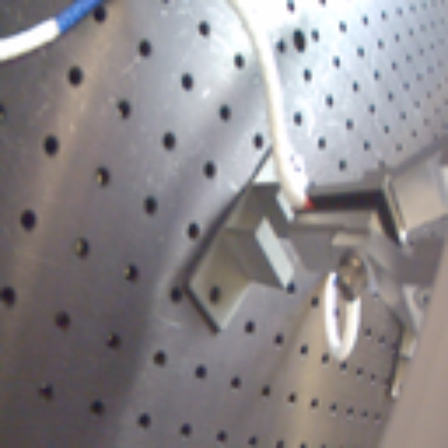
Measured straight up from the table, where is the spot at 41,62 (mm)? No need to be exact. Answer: approx. 0 mm
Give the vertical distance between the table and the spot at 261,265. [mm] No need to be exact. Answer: approx. 21 mm
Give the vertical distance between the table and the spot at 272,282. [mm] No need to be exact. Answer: approx. 22 mm
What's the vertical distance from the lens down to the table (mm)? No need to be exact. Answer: approx. 155 mm
